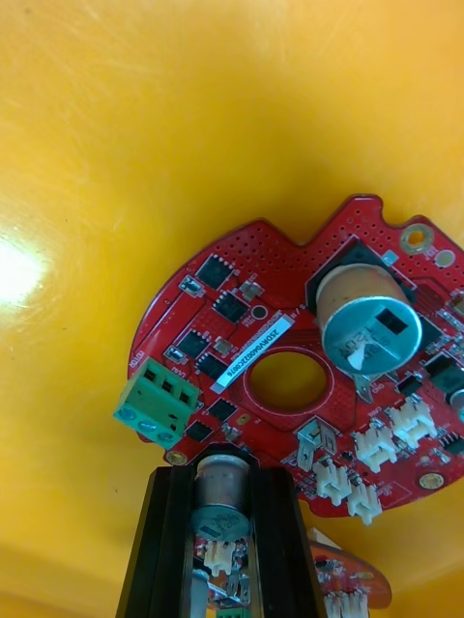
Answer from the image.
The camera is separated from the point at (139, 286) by 8.7 centimetres.
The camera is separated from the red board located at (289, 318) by 8.4 centimetres.
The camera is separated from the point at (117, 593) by 16.9 centimetres.
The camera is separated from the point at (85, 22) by 6.2 centimetres.
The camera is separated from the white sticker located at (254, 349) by 8.8 centimetres.
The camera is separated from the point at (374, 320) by 6.8 centimetres.
